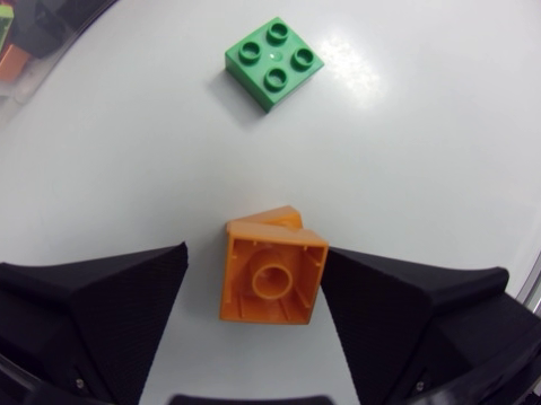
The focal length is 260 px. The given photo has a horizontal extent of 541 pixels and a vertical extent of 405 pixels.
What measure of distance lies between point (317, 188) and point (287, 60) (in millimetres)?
62

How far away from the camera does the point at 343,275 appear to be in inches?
3.15

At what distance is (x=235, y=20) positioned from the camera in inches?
4.18

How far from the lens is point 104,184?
10.8cm

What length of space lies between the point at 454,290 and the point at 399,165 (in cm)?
10.3

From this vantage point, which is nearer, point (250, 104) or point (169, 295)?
point (169, 295)

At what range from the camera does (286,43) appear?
3.72 inches

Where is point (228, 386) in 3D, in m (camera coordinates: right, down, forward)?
(-0.024, 0.122, 0.136)

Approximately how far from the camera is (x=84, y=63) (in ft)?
0.315

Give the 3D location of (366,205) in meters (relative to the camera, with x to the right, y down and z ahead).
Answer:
(0.051, 0.002, 0.130)

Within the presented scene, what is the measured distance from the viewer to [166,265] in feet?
0.287

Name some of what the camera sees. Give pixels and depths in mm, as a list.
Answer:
- green brick (275, 62): 95 mm
- orange brick (272, 276): 79 mm

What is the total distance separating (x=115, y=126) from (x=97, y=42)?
0.054m

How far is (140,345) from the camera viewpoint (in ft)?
0.220

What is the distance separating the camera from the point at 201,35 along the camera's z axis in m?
0.105

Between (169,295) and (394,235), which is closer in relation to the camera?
(169,295)

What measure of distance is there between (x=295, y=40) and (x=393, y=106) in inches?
2.68

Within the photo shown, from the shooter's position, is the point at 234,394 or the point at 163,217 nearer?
the point at 163,217
